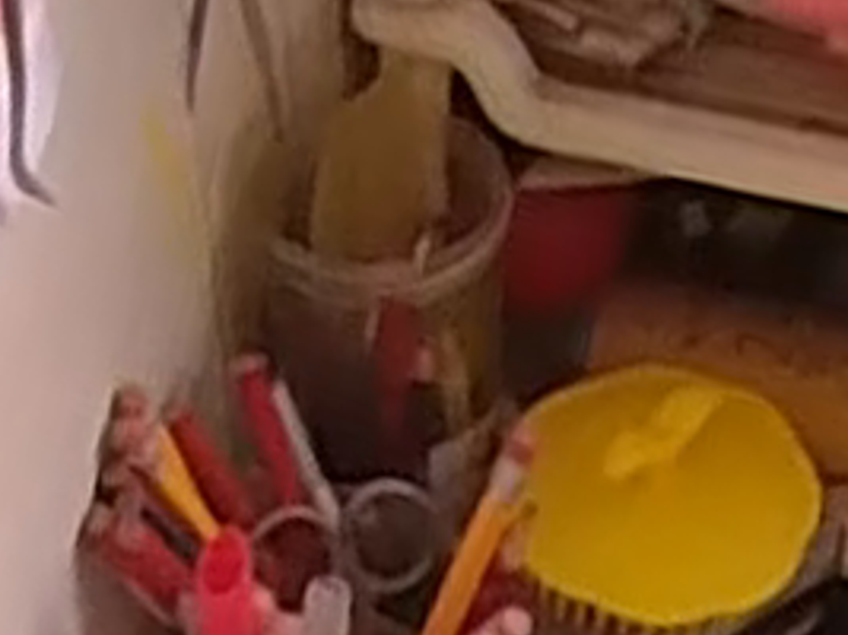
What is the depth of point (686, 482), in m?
0.56
